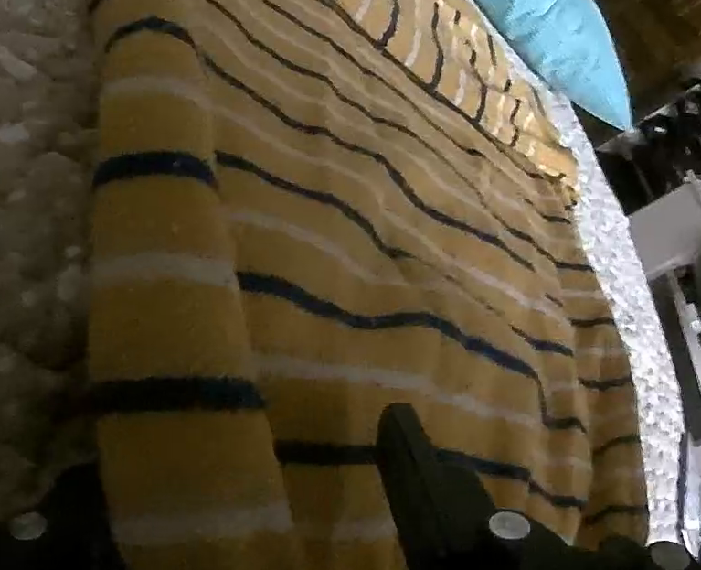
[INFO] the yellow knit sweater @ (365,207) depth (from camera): 0.194 m
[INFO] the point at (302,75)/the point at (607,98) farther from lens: The point at (607,98)
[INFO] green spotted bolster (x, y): Not visible
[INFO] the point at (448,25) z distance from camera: 0.414 m
